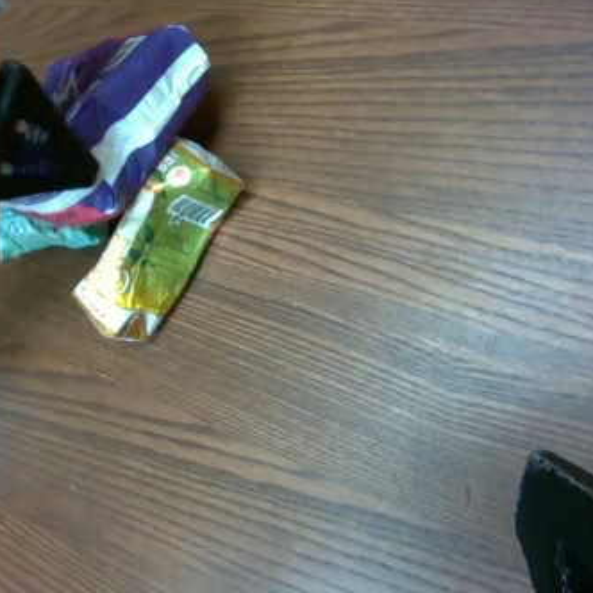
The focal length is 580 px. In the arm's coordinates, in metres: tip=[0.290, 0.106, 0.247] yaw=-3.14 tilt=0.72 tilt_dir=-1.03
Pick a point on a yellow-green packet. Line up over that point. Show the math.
Yellow-green packet: at (125, 295)
Spot straight below the gripper: (423, 403)
Offset right in the picture ≈ -0.173 m
Offset up in the picture ≈ 0.064 m
Picture right, in the arm's axes = (cos(yaw), sin(yaw)) = (cos(-3.14), sin(-3.14)) = (-1.000, -0.002)
Picture up, in the arm's axes = (-sin(yaw), cos(yaw)) = (0.002, -1.000)
Move = offset right * picture right + offset up * picture up = -0.173 * (-1.000, -0.002) + 0.064 * (0.002, -1.000) = (0.173, -0.064) m
Target = tip + move = (0.290, 0.106) + (0.173, -0.064) = (0.463, 0.042) m
Length of the move = sqrt(0.173^2 + (-0.064)^2) = 0.184 m
Lined up before the move (within 0.02 m)? 0.184 >= 0.02, so no
